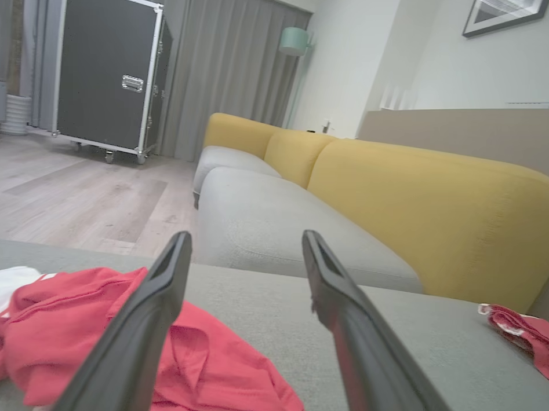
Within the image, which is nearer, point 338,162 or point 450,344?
point 450,344

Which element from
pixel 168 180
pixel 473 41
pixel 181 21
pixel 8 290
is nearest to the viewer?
pixel 8 290

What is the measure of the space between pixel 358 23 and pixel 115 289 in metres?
2.587

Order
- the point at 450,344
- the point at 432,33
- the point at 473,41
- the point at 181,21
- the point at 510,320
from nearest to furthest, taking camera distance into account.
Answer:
the point at 450,344 → the point at 510,320 → the point at 473,41 → the point at 432,33 → the point at 181,21

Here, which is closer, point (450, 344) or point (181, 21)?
point (450, 344)

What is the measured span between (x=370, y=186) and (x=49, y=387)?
1.169 meters

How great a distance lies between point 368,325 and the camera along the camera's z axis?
71 mm

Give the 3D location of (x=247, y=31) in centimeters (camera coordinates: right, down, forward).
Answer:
(-31.2, -198.5, 326.6)

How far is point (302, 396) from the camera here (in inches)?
9.24

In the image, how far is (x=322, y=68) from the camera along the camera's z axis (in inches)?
108.69

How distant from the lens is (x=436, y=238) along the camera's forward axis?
2.733ft

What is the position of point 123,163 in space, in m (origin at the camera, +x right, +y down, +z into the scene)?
(-1.337, -0.375, 2.399)

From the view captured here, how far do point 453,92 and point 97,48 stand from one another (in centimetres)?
240.8

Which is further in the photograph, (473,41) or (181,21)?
(181,21)

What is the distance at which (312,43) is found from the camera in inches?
124.72

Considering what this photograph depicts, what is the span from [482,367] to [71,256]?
1.780 feet

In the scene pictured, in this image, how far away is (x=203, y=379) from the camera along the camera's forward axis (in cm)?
19.9

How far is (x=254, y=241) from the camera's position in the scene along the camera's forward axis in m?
0.661

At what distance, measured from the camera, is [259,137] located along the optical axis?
9.057ft

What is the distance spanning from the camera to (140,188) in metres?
1.876

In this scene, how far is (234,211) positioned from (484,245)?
2.111 feet

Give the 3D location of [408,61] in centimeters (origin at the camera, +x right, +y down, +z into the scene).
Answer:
(85.0, -91.9, 190.6)

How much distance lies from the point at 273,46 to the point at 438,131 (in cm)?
265.9
